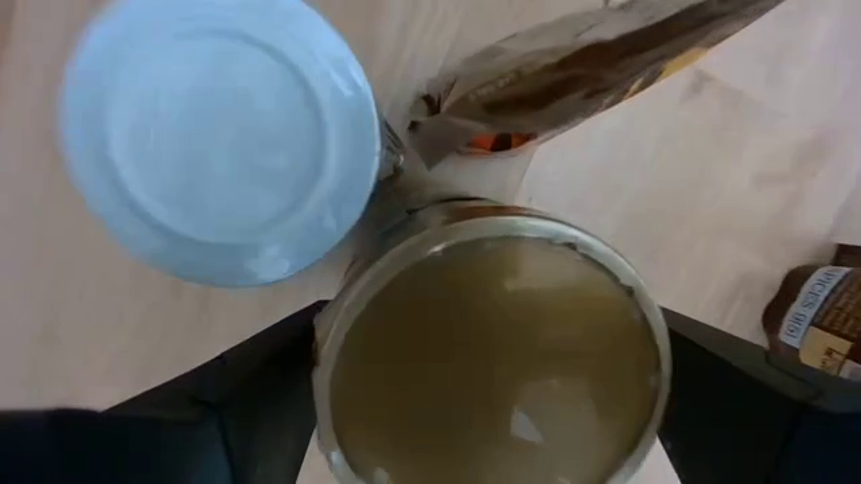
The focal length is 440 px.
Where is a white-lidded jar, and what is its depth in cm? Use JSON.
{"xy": [219, 139], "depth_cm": 6.0}
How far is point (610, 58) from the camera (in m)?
0.063
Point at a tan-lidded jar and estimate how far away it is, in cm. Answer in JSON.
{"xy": [491, 356], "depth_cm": 7.0}
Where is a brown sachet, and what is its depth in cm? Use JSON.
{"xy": [591, 61], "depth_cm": 6.4}
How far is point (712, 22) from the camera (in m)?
0.061
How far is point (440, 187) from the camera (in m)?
0.171
